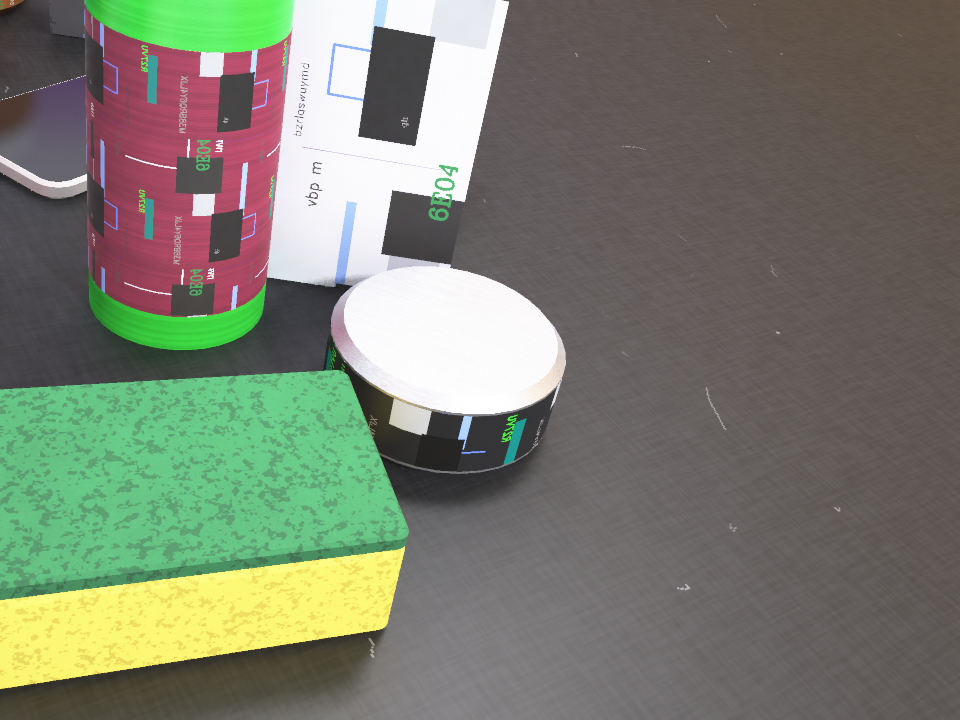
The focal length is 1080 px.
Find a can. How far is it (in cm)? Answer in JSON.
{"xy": [447, 367], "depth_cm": 36.1}
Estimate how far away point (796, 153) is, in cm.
66.6
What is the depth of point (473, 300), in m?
0.397
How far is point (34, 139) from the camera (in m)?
0.477
